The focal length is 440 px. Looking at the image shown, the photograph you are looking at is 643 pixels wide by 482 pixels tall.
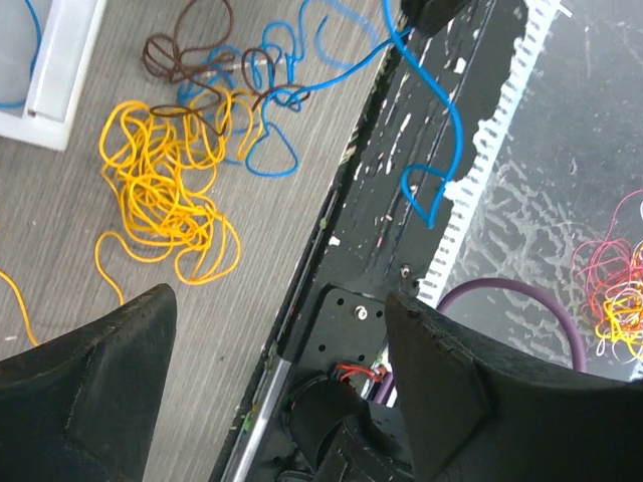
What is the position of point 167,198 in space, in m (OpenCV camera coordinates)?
(-0.103, -0.029, 0.283)

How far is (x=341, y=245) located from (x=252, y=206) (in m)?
0.08

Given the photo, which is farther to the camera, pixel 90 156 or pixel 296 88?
pixel 296 88

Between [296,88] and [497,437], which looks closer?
[497,437]

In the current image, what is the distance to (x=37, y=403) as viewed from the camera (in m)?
0.06

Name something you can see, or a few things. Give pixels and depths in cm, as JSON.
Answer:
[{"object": "white tray", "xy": [61, 80], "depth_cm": 21.3}, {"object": "black rail", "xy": [453, 131], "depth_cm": 37.3}]

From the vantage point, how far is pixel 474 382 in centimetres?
8.1

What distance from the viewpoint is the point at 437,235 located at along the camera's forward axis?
384 mm

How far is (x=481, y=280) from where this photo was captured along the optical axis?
12.38 inches

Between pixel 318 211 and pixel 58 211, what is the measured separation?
0.588 feet

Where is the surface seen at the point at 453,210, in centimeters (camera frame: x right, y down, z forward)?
(11.4, -2.7, 38.9)

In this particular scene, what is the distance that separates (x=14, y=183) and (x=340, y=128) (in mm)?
221

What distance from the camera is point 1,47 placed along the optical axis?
0.23m

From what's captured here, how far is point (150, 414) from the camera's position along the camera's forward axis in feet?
0.39

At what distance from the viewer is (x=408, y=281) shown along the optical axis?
1.247 ft

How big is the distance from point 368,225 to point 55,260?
0.746 feet

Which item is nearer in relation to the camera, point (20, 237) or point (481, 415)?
point (481, 415)

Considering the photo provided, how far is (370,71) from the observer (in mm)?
332
